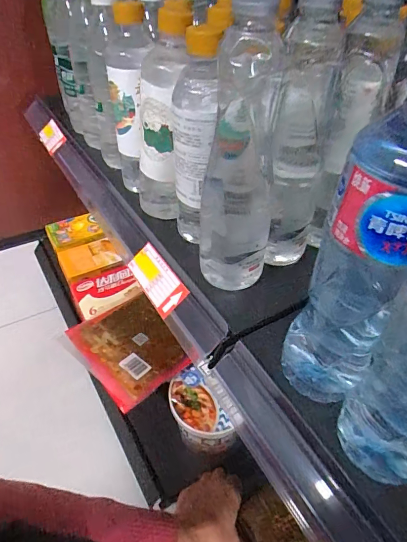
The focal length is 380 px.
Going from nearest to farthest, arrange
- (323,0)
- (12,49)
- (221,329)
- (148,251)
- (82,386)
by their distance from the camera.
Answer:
1. (323,0)
2. (221,329)
3. (148,251)
4. (12,49)
5. (82,386)

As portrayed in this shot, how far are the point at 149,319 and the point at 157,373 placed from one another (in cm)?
9.1

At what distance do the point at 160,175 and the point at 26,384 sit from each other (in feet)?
1.84

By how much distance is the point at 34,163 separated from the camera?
0.87 metres

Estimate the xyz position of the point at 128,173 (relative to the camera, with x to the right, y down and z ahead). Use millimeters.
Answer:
(-99, -129, 502)

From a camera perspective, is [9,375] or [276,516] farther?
[9,375]

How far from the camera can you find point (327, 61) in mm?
306

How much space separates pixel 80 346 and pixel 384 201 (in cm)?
48.0

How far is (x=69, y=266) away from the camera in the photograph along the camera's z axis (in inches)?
30.69

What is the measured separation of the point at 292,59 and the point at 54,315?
2.366ft

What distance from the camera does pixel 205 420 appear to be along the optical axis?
1.645 feet

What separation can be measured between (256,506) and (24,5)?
2.433 feet

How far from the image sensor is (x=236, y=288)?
0.38m

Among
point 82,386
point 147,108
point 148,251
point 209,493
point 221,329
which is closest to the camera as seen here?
point 221,329

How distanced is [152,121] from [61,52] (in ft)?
0.88

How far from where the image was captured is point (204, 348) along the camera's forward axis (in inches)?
13.83

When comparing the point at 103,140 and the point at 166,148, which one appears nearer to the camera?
the point at 166,148

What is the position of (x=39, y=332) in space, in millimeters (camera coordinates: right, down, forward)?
(-344, 129, 809)

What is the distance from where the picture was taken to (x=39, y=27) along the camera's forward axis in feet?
1.84

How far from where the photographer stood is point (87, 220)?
88.2 centimetres

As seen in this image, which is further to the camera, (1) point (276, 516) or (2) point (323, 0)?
(1) point (276, 516)

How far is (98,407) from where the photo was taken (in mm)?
745

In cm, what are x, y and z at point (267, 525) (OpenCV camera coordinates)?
(8.4, 33.1, 50.4)
